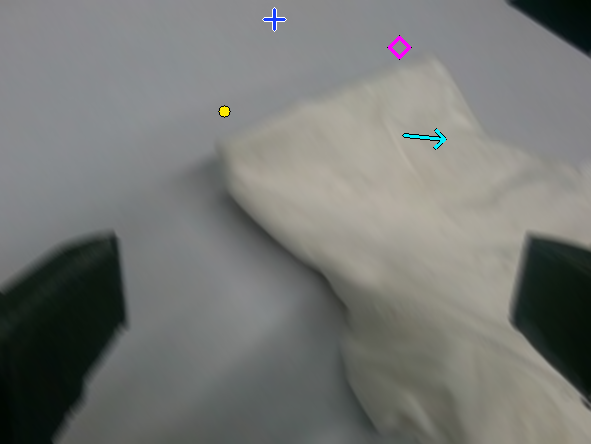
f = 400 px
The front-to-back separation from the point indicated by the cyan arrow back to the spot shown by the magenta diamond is 3.1 inches.
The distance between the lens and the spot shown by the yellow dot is 7.2 inches.
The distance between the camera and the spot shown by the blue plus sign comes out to 9.3 inches.
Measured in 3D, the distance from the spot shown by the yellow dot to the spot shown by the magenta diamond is 5.6 inches.
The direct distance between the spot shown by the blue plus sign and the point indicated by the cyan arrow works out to 5.0 inches.
